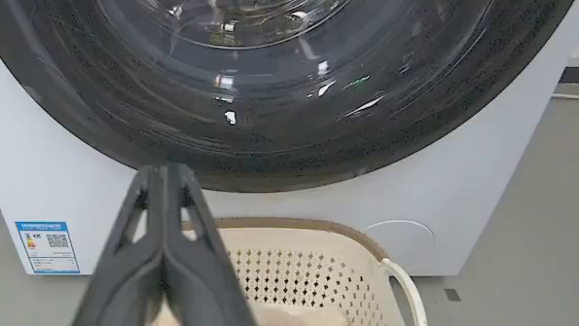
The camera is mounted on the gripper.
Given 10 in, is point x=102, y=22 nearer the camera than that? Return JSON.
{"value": false}
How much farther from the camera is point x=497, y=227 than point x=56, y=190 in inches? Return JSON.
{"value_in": 12.6}
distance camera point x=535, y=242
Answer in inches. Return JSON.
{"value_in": 32.6}
